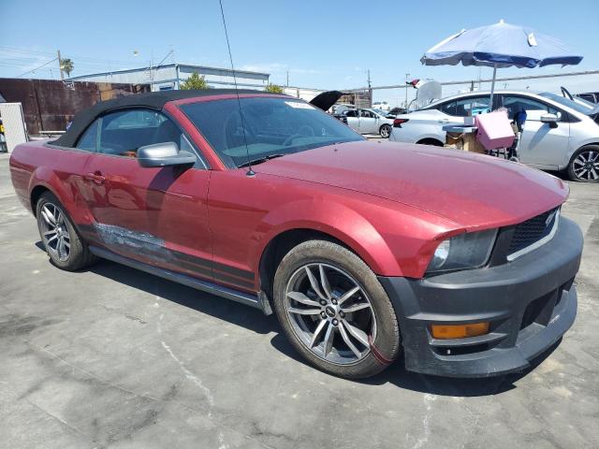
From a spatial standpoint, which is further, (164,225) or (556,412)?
(164,225)

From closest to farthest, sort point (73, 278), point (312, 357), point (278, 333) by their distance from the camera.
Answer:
1. point (312, 357)
2. point (278, 333)
3. point (73, 278)

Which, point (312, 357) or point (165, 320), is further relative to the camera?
point (165, 320)

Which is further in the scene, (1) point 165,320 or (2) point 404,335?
(1) point 165,320

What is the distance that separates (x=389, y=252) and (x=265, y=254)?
80cm

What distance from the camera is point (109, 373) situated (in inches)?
104

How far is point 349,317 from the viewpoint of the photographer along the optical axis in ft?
7.99

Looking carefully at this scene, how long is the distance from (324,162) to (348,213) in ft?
2.11

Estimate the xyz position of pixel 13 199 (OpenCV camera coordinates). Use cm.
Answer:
(-489, -42, 800)

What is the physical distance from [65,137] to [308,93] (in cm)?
4103

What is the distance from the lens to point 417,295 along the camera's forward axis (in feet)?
6.87

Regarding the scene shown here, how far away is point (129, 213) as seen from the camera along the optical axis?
10.9 ft

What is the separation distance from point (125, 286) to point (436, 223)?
2832mm

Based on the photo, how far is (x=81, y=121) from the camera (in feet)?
13.2

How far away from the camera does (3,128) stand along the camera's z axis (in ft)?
54.0

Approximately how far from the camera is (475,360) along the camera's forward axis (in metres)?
2.12

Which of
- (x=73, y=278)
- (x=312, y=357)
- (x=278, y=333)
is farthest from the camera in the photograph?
(x=73, y=278)

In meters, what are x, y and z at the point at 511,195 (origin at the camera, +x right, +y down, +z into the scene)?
(1.07, -0.14, 2.36)

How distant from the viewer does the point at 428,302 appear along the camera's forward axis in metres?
2.08

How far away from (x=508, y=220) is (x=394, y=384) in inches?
40.6

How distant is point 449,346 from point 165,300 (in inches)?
89.7

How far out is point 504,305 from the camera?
2064 mm

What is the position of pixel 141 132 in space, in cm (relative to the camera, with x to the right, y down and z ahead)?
(-118, -69, 349)
